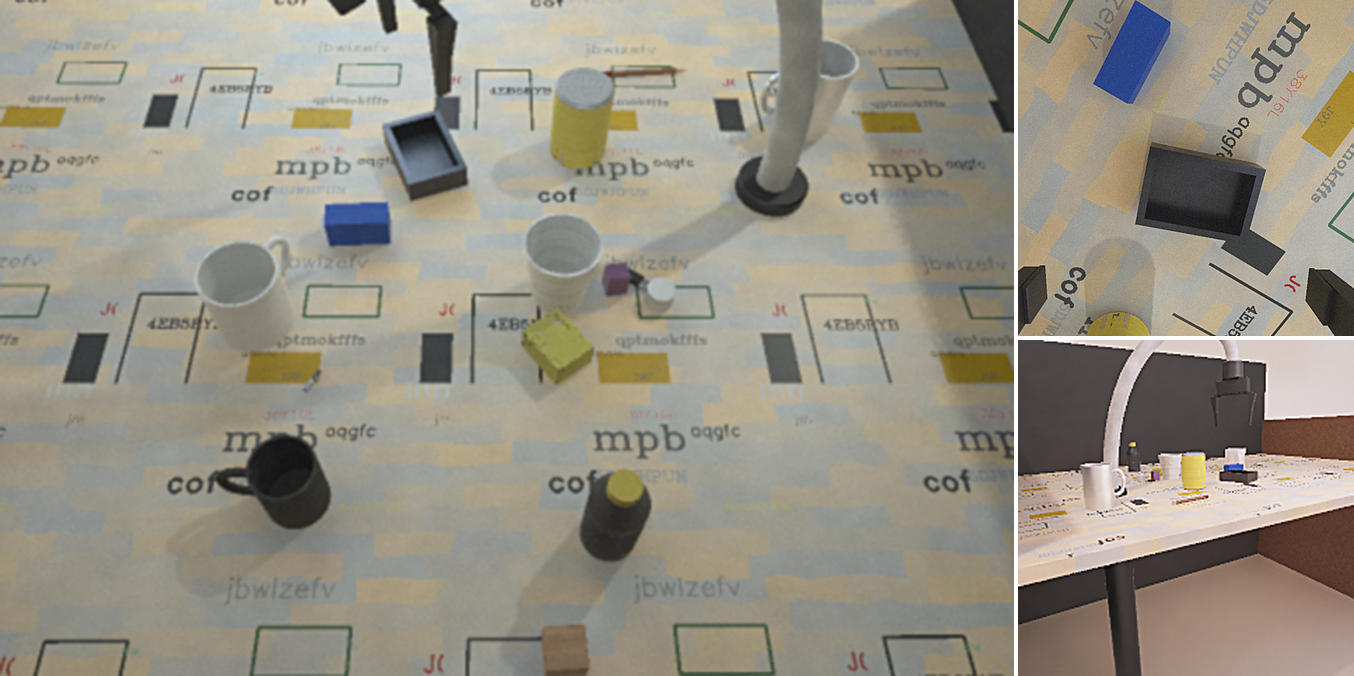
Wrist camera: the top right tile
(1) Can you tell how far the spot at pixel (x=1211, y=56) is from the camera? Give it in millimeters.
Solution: 284 mm
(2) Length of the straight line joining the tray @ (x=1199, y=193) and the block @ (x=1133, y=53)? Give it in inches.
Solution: 6.0 in
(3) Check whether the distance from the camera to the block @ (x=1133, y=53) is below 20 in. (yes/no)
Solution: Yes
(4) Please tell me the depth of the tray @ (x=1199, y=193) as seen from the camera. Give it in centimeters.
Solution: 31.0 cm
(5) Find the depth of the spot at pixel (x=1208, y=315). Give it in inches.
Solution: 13.6 in
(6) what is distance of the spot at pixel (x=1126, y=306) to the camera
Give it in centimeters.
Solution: 33.6 cm
